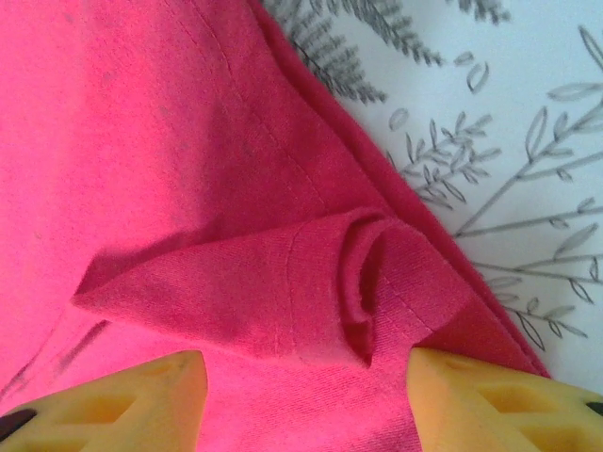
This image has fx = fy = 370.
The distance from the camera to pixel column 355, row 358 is 89 millimetres.
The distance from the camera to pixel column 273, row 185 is 95 millimetres.
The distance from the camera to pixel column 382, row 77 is 79 millimetres.
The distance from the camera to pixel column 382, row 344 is 90 millimetres.
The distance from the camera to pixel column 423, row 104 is 76 millimetres.
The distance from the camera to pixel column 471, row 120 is 73 millimetres.
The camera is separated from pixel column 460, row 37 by 70 millimetres.
